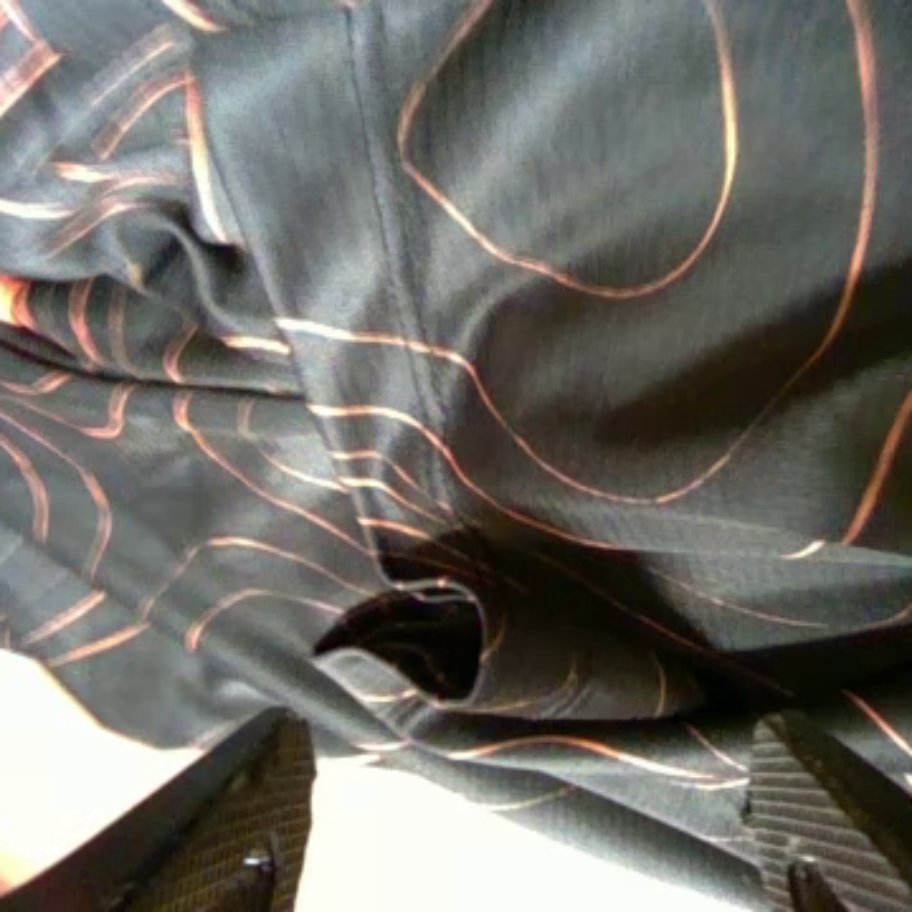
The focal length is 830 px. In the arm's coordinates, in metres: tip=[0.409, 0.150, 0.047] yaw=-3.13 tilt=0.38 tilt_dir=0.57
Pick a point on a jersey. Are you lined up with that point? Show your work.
Jersey: pixel (743, 330)
Going straight down, the gripper lands at: (608, 554)
Gap right in the picture ≈ 0.013 m
Gap up in the picture ≈ 0.037 m
Picture right, in the arm's axes = (cos(yaw), sin(yaw)) = (cos(-3.13), sin(-3.13)) = (-1.000, -0.012)
Picture up, in the arm's axes = (-sin(yaw), cos(yaw)) = (0.012, -1.000)
Move = gap right × picture right + gap up × picture up = 0.013 × (-1.000, -0.012) + 0.037 × (0.012, -1.000) = (-0.013, -0.037) m
Goal = tip + move = (0.409, 0.150) + (-0.013, -0.037) = (0.396, 0.113) m
Length of the move = √((-0.013)² + (-0.037)²) = 0.039 m
Lined up (within 0.02 m)? 0.039 ≥ 0.02, so no
